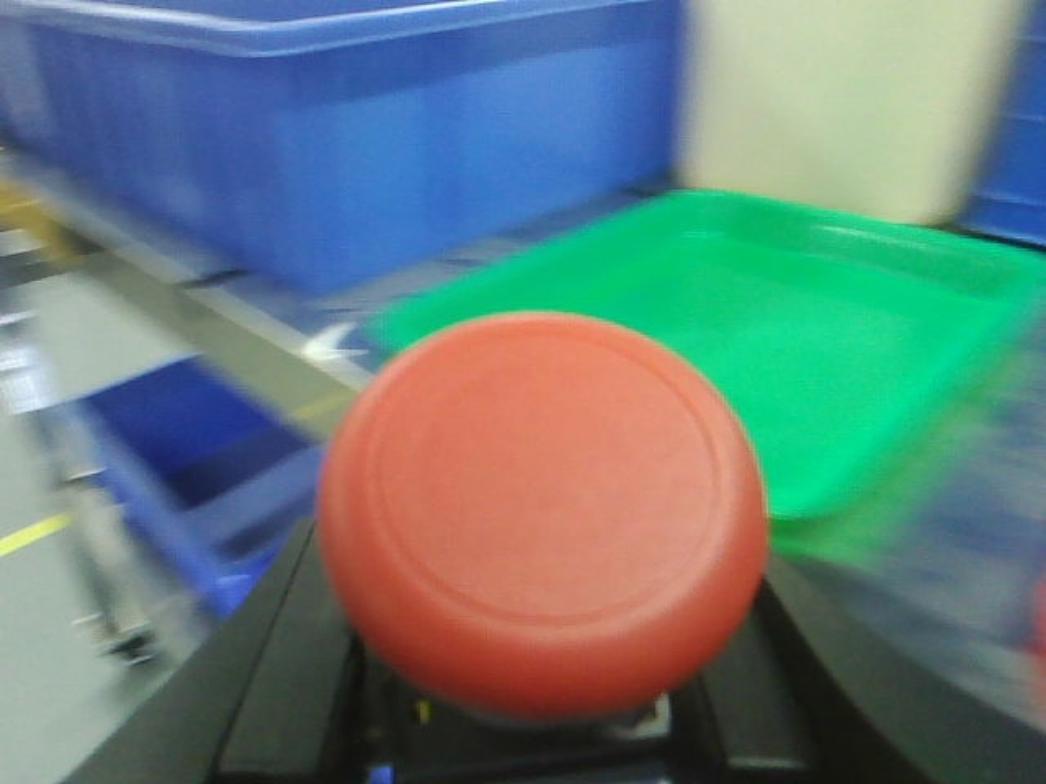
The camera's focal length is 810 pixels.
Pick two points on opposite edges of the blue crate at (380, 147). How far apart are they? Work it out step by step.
Physical size ~ 59.2 cm
Endpoints: (35, 147), (670, 147)
Apparent size = 670 - 35 = 635 px
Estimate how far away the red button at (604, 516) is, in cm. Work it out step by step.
Physical size ~ 4.2 cm
Endpoints: (321, 516), (764, 516)
Apparent size = 764 - 321 = 443 px
Distance = focal length * physical size / apparent size = 810 * 4.2 / 443 = 7.7 cm
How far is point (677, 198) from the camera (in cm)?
58.4
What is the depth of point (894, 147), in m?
0.580
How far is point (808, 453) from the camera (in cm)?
34.0
